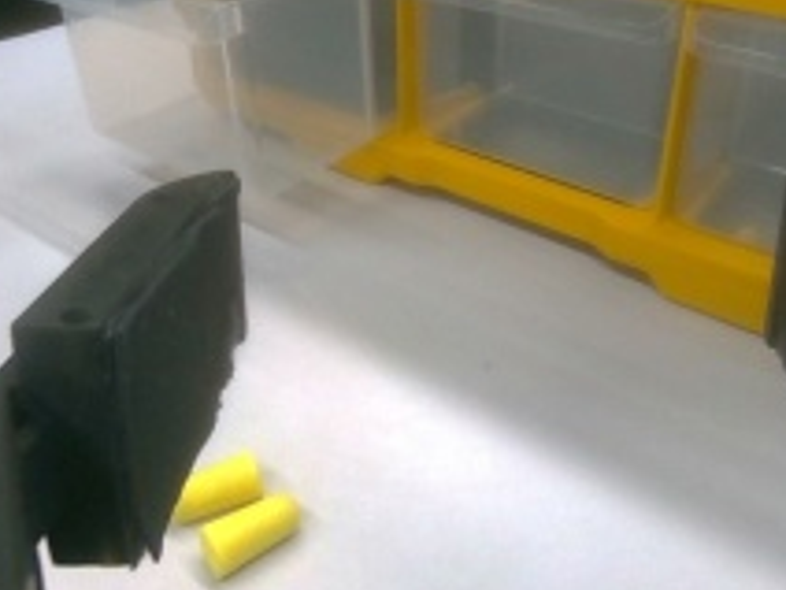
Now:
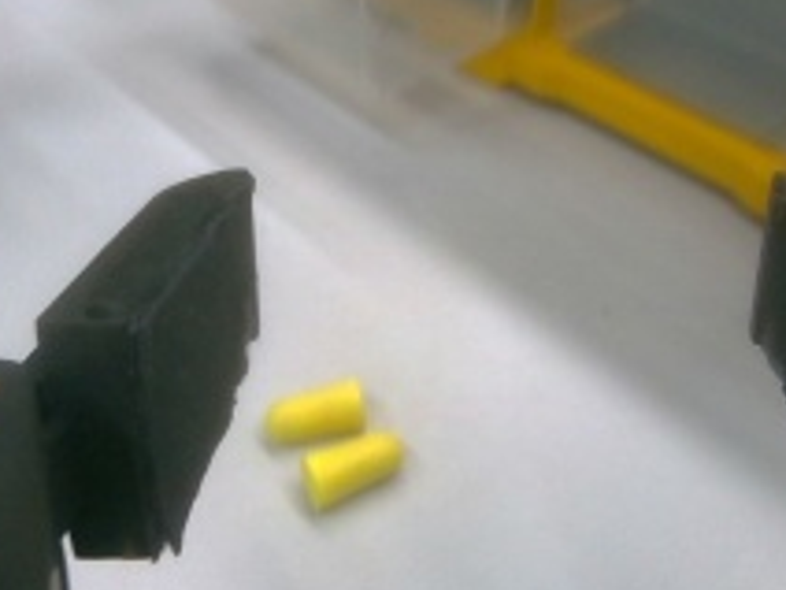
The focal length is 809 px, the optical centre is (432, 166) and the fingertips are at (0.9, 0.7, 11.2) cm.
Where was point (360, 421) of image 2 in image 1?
[257, 490]
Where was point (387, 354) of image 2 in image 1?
[280, 428]
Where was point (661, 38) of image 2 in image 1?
[516, 120]
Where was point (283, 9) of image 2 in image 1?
[169, 134]
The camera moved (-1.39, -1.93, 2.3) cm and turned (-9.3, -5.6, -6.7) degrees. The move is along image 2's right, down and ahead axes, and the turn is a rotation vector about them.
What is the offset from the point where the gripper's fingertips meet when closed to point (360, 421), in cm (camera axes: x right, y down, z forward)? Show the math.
Match in image 1: (257, 490)
Lens distortion: small
Without the rotation = (257, 490) rotated by (9.3, 5.6, 6.7) degrees = (318, 325)
Disparity in y = 325 - 421 = -96 px
Pixels from centre = 325 - 166 = 159 px
Depth = (focal length · move down - pixels from centre · move ahead) / disparity = (809 · (-1.93) - 159 · 2.3) / (-96) = (-1561.37 - 365.7) / (-96) = -1927.07 / (-96) = 20.1 cm
Right of the camera = (x - centre x) · depth / focal length = (360 - 432) · 20.1 / 809 = -1.8 cm
Down from the camera = (y - centre y) · depth / focal length = (421 - 166) · 20.1 / 809 = 6.3 cm
Offset = (right, down, depth) - fingertips = (-1.8, 6.3, 20.1) - (0.9, 0.7, 11.2) = (-2.7, 5.6, 8.9) cm
Between the fingers? no
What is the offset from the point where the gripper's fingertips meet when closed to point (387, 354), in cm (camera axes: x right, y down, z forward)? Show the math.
Match in image 1: (280, 428)
Lens distortion: small
Without the rotation = (280, 428) rotated by (9.3, 5.6, 6.7) degrees = (344, 273)
Disparity in y = 273 - 354 = -81 px
Pixels from centre = 273 - 166 = 107 px
Depth = (focal length · move down - pixels from centre · move ahead) / disparity = (809 · (-1.93) - 107 · 2.3) / (-81) = (-1561.37 - 246.1) / (-81) = -1807.47 / (-81) = 22.3 cm
Right of the camera = (x - centre x) · depth / focal length = (387 - 432) · 22.3 / 809 = -1.2 cm
Down from the camera = (y - centre y) · depth / focal length = (354 - 166) · 22.3 / 809 = 5.2 cm
Offset = (right, down, depth) - fingertips = (-1.2, 5.2, 22.3) - (0.9, 0.7, 11.2) = (-2.1, 4.5, 11.1) cm
Between the fingers? no
